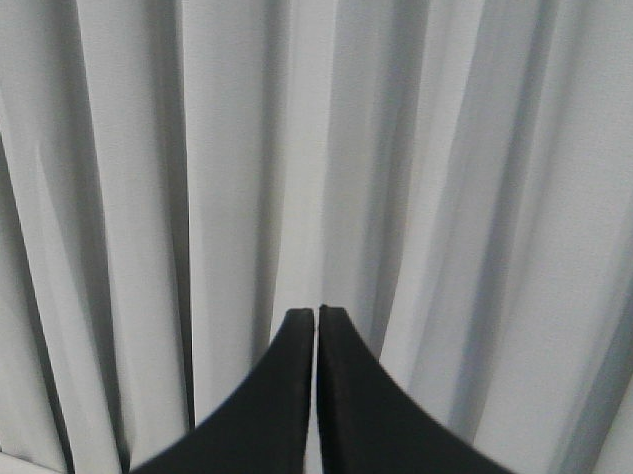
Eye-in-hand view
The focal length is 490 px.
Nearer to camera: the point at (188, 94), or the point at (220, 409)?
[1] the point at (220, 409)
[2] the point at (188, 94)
[1]
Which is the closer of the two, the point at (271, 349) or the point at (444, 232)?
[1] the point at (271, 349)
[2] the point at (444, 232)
[1]
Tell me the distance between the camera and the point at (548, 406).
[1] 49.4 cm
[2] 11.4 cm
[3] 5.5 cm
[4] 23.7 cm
[1]
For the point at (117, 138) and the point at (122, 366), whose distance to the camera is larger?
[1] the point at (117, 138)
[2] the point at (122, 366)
[2]
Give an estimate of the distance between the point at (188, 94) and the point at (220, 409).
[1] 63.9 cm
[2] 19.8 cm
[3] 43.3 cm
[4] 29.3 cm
[3]
